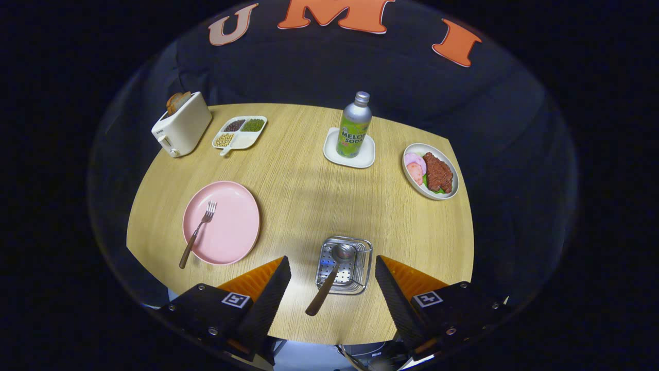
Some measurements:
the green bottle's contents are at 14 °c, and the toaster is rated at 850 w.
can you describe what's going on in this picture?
a wooden table is set with a pink plate with a fork on it, a white toaster with bread, a divided dish of food, a green bottle on a white dish and a bowl of food. a metal basket with a spoon-like utensil sits near the front, between the two gripper jaws. the backdrop is dark, with some big letters along the top.

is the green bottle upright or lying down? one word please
upright

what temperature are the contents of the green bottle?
14 °c

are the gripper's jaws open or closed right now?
open, with a wide gap

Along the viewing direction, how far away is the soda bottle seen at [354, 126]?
31.5 cm

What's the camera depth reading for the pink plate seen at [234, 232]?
29.5 cm

